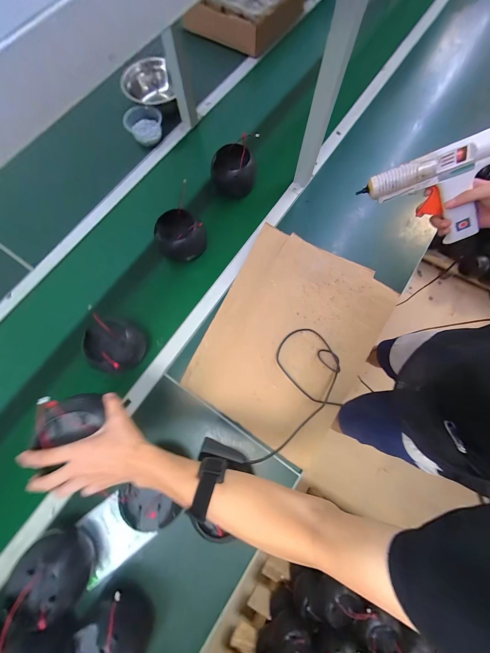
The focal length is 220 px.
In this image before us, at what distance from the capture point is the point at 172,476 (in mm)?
286

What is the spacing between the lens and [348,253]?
881 mm

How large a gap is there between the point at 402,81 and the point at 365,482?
1.744m

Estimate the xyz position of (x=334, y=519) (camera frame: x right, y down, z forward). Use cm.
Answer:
(9.8, 21.2, 24.4)

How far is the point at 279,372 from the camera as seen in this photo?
547 millimetres

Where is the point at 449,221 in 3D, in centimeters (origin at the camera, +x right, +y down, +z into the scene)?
(36.2, -18.5, 39.2)

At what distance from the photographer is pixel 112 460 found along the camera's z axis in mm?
305

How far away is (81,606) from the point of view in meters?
0.426

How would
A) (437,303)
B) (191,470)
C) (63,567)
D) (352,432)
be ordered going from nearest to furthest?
(191,470) < (63,567) < (352,432) < (437,303)

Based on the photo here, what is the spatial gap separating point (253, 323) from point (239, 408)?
21.1 centimetres

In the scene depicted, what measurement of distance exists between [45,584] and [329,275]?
0.858 meters

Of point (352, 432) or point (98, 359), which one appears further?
point (352, 432)

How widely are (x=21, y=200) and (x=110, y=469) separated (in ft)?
3.191

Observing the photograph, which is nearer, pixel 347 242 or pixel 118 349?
pixel 118 349

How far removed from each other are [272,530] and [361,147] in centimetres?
119.3

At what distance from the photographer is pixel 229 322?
568mm

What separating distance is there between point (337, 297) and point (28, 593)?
2.800 ft

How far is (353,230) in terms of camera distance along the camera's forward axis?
31.53 inches

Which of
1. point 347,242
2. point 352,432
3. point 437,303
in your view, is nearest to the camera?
point 352,432

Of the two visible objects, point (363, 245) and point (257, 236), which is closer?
point (257, 236)

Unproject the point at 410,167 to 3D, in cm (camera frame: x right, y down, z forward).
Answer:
(27.6, -26.6, 37.0)

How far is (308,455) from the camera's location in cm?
118.1

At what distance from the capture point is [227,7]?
728 mm
